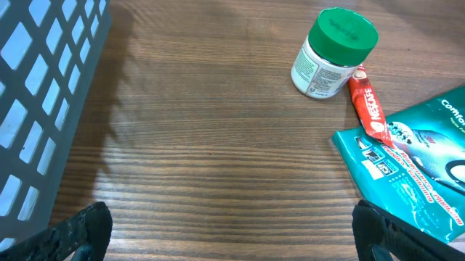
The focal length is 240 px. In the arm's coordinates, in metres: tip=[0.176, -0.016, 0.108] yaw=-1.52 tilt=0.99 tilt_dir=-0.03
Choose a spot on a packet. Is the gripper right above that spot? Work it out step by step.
Packet: pixel (407, 174)
Going straight down, the gripper lands at: (213, 241)
Gap right in the image ≈ 0.193 m
Gap up in the image ≈ 0.064 m
Image right, in the arm's axes = (cos(yaw), sin(yaw)) = (cos(-1.52), sin(-1.52)) = (0.051, -0.999)
Image up, in the arm's axes = (-sin(yaw), cos(yaw)) = (0.999, 0.051)
Move = gap right × image right + gap up × image up = 0.193 × (0.051, -0.999) + 0.064 × (0.999, 0.051) = (0.074, -0.190) m
Target = tip + move = (0.176, -0.016) + (0.074, -0.190) = (0.250, -0.206) m
Distance to move = √(0.074² + (-0.190)²) = 0.204 m
Lined up (within 0.02 m)? 0.204 ≥ 0.02, so no
